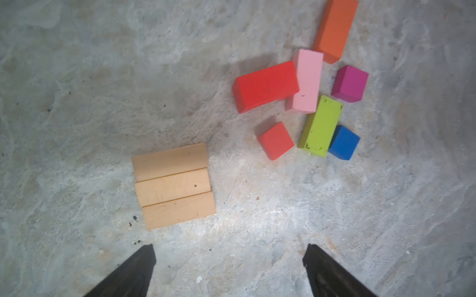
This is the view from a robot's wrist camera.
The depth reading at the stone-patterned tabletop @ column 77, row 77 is 16.3 centimetres.
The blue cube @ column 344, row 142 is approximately 3.2 centimetres in width.
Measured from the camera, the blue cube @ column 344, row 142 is 19.7 centimetres away.
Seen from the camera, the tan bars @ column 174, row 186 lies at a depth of 17.5 centimetres.
